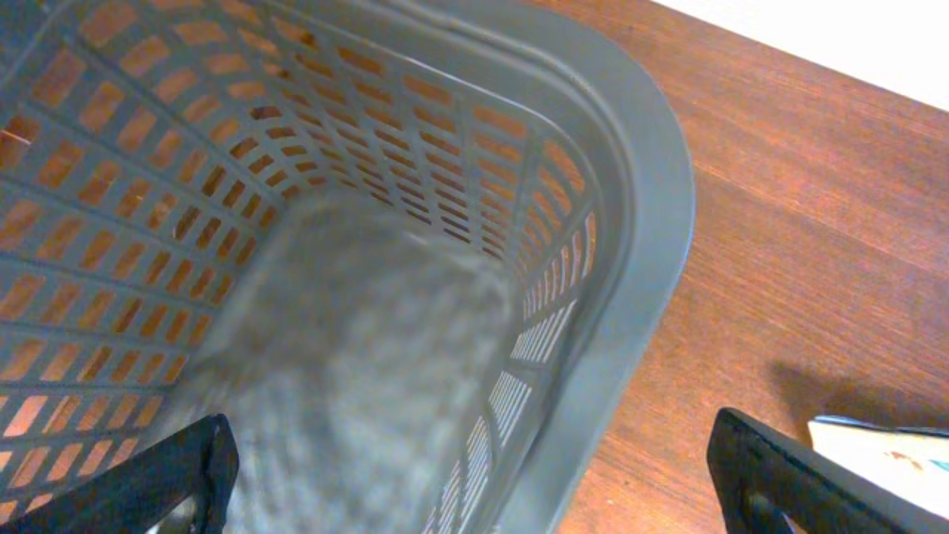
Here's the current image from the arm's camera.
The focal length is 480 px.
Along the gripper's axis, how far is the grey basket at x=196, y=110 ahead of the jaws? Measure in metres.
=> 0.253m.
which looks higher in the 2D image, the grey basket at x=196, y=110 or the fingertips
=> The grey basket at x=196, y=110.
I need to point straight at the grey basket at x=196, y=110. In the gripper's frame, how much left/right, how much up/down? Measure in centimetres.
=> Left by 18.2cm; up by 2.8cm.
